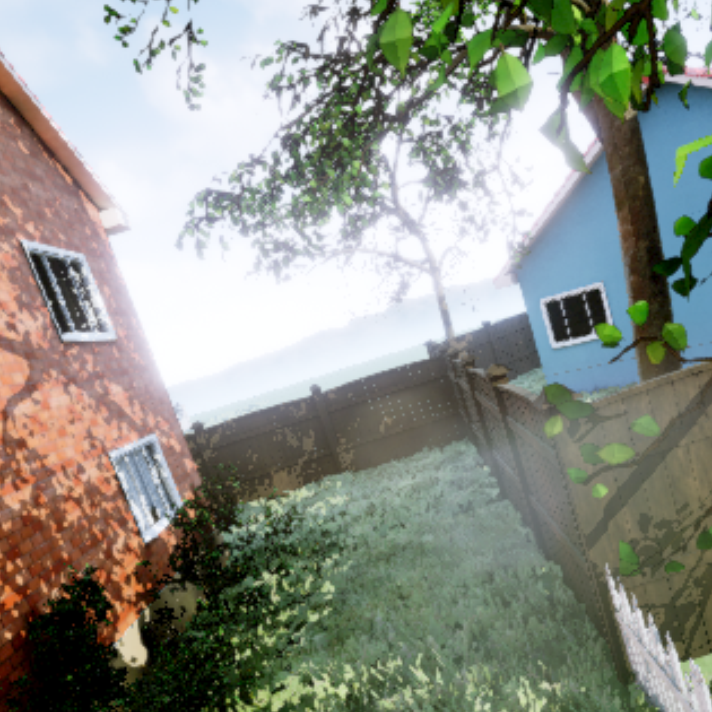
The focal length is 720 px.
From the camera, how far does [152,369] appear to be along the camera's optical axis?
44.9 ft

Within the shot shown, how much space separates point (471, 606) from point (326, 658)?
5.55 feet

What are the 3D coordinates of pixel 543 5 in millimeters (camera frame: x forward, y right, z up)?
(1652, 414, 733)

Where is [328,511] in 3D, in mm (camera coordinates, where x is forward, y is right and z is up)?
(14815, -515, -3301)

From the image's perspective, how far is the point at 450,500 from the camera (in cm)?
1251

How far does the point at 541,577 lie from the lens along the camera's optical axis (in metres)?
8.30

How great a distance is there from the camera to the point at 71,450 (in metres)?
9.57

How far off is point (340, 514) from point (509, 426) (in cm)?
729

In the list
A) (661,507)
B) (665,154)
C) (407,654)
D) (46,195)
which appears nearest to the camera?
(661,507)

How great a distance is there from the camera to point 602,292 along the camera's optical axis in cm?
1858

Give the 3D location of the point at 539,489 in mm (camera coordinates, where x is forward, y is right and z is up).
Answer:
(7769, 2061, -1512)

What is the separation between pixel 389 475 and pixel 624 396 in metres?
11.5

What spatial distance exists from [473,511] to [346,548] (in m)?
2.29

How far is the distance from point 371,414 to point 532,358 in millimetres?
12023

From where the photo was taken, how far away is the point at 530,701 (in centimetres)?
556

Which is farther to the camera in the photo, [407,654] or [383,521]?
[383,521]

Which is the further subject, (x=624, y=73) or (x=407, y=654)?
(x=407, y=654)

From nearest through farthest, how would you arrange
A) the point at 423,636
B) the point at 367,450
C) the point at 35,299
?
1. the point at 423,636
2. the point at 35,299
3. the point at 367,450

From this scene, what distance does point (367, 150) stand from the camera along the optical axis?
10.8 meters

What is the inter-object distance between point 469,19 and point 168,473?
32.9 feet

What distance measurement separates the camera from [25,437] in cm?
868

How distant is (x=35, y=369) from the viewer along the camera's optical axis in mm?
9514

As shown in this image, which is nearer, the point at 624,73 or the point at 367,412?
the point at 624,73
